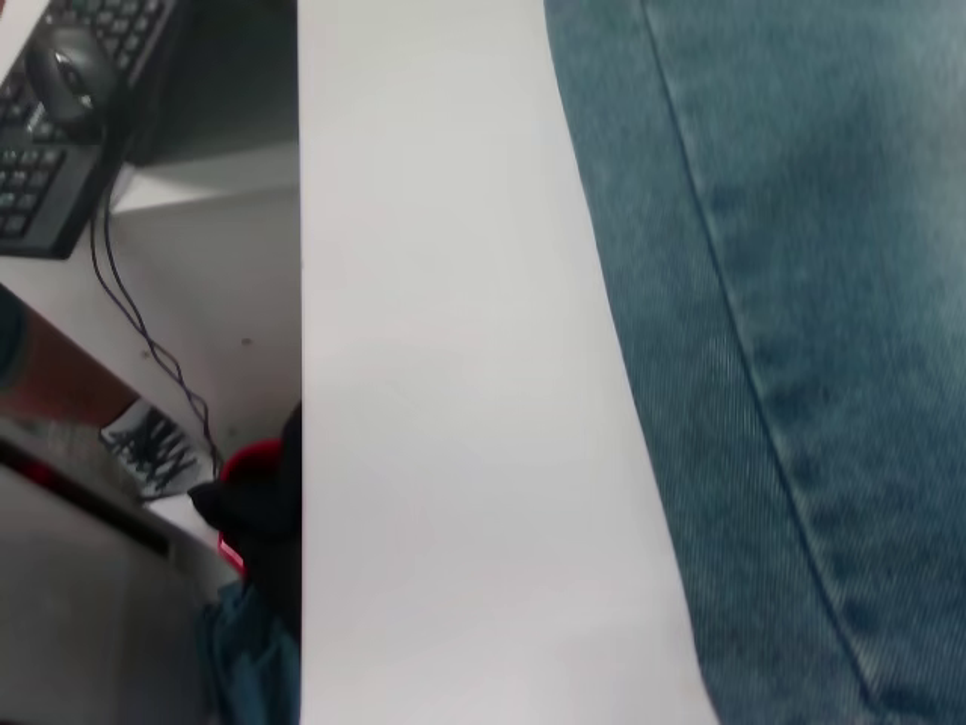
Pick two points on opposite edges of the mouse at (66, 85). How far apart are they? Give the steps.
Real size ≈ 5.8 cm
Endpoints: (41, 100), (111, 60)
Apparent size = sqrt((111 - 41)^2 + (100 - 60)^2) = 81 px
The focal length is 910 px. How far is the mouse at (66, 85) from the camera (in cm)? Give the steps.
Depth = focal length * real size / apparent size = 910 * 5.8 / 81 = 65.2 cm
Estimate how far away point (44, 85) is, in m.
0.653
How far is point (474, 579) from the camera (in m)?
0.235
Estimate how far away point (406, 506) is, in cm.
25.0
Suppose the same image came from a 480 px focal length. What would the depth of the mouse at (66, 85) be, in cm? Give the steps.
Depth = focal length * real size / apparent size = 480 * 5.8 / 81 = 34.4 cm
